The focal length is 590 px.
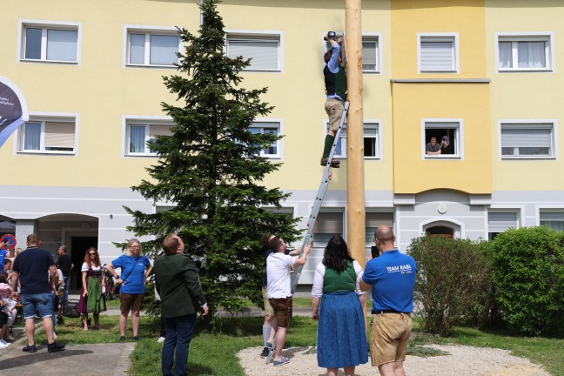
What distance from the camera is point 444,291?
11.4 metres

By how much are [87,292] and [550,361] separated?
8.71 metres

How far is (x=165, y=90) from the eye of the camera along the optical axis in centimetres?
1922

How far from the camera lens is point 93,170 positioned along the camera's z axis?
18.7 meters

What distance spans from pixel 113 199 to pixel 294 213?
583 cm

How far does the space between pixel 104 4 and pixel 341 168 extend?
9.41 m

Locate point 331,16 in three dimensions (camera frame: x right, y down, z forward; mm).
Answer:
(1666, -5824, 19859)

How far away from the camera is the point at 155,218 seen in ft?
39.4

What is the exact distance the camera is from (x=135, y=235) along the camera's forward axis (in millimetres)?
11984

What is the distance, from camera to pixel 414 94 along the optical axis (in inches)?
764

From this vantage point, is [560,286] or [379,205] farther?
[379,205]

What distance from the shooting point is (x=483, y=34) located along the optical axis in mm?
19625

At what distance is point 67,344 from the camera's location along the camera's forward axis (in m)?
10.1

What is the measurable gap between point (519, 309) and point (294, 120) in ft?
32.7

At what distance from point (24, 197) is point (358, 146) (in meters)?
12.7

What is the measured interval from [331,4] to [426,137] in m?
5.52

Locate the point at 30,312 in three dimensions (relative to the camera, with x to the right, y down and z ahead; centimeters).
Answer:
(-397, 197, 927)

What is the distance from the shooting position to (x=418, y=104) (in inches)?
763

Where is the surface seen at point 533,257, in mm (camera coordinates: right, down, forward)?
(5065, 1391, 11781)

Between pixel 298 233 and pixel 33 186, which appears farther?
pixel 33 186

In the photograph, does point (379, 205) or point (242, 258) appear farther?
point (379, 205)
